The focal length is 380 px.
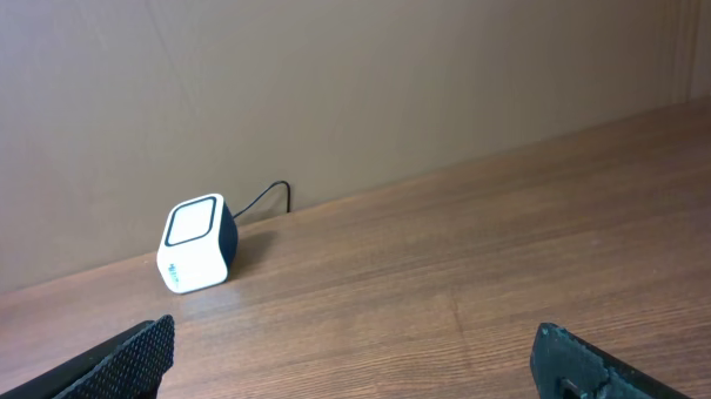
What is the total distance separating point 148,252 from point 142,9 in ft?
1.324

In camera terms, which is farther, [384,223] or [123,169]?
[123,169]

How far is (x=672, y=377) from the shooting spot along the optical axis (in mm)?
246

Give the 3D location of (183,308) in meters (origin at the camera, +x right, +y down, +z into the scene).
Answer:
(-0.221, 0.140, 0.484)

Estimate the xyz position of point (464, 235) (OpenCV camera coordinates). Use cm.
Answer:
(12.8, 4.2, 44.8)

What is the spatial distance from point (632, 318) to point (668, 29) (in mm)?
485

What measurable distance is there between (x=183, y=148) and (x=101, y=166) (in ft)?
0.476

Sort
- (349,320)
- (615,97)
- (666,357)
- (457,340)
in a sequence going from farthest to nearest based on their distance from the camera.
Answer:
1. (615,97)
2. (349,320)
3. (457,340)
4. (666,357)

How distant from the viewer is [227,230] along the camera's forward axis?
1.789ft

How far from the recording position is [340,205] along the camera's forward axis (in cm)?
62.2

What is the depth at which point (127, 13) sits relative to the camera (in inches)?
20.60

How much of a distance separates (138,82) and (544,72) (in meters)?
0.609

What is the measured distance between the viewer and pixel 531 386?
266 millimetres

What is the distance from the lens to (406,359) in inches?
12.45

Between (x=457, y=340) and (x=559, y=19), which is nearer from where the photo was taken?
(x=457, y=340)

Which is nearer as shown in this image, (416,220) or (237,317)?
(237,317)

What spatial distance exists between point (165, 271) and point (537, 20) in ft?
2.038

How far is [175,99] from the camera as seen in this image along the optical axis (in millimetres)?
576

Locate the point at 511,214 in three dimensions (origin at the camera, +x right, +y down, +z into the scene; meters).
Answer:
(0.187, 0.018, 0.460)

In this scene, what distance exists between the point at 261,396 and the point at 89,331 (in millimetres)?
328

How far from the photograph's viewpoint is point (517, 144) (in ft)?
2.032

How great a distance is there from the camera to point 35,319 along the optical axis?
575 mm

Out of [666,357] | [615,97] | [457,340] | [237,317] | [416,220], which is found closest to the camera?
[666,357]
